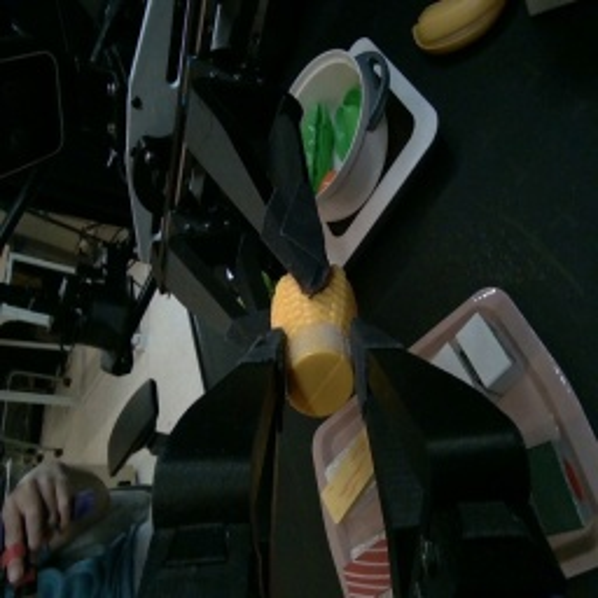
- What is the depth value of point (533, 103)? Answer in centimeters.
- about 29 cm
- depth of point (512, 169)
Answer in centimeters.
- about 30 cm
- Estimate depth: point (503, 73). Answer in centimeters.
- about 31 cm
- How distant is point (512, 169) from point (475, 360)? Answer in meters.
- about 0.13 m
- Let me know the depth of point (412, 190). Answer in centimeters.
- about 36 cm
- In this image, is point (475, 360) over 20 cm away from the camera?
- yes
